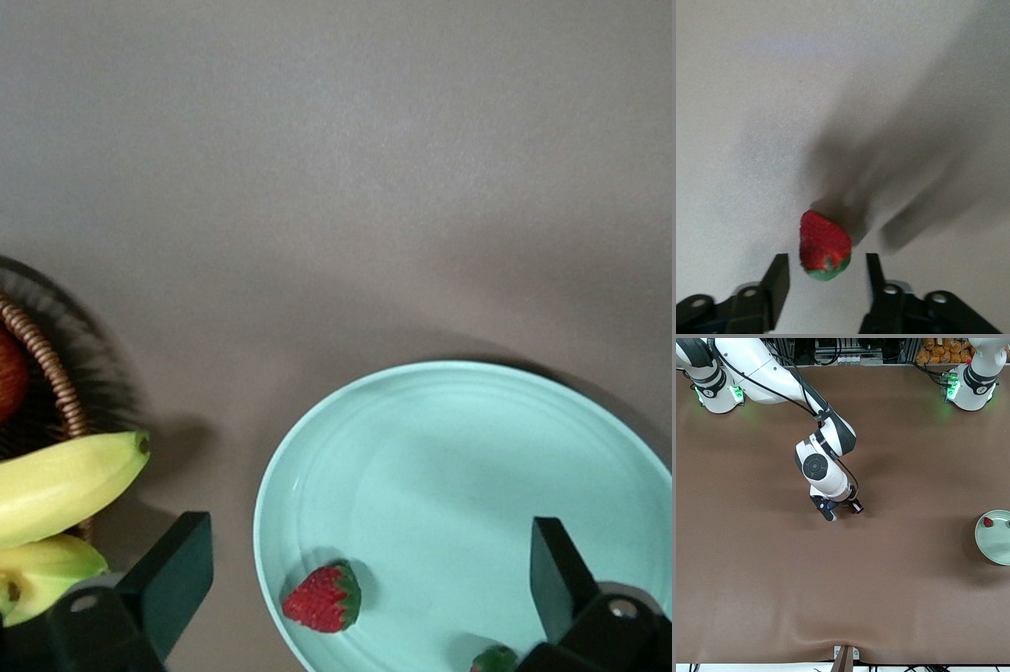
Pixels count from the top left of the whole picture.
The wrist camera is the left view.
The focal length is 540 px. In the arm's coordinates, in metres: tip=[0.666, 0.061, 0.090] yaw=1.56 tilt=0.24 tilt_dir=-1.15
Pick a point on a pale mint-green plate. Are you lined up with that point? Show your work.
Pale mint-green plate: at (513, 462)
Where the gripper would land: (425, 442)
Offset right in the image ≈ 0.039 m
Offset up in the image ≈ -0.007 m
Image right, in the arm's axes = (cos(yaw), sin(yaw)) = (cos(1.56), sin(1.56)) = (0.011, 1.000)
Image up, in the arm's axes = (-sin(yaw), cos(yaw)) = (-1.000, 0.011)
Move = offset right · image right + offset up · image up = 0.039 · (0.011, 1.000) + (-0.007) · (-1.000, 0.011) = (0.007, 0.039) m
Target = tip + move = (0.666, 0.061) + (0.007, 0.039) = (0.673, 0.100) m
Distance to move = √(0.007² + 0.039²) = 0.040 m
Lined up (within 0.02 m)? 0.040 ≥ 0.02, so no
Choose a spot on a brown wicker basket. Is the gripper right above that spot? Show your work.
Brown wicker basket: at (37, 364)
Where the gripper would land: (425, 442)
Offset right in the image ≈ -0.197 m
Offset up in the image ≈ 0.033 m
Image right, in the arm's axes = (cos(yaw), sin(yaw)) = (cos(1.56), sin(1.56)) = (0.011, 1.000)
Image up, in the arm's axes = (-sin(yaw), cos(yaw)) = (-1.000, 0.011)
Move = offset right · image right + offset up · image up = -0.197 · (0.011, 1.000) + 0.033 · (-1.000, 0.011) = (-0.035, -0.197) m
Target = tip + move = (0.666, 0.061) + (-0.035, -0.197) = (0.631, -0.136) m
Distance to move = √((-0.035)² + (-0.197)²) = 0.200 m
Lined up (within 0.02 m)? 0.200 ≥ 0.02, so no
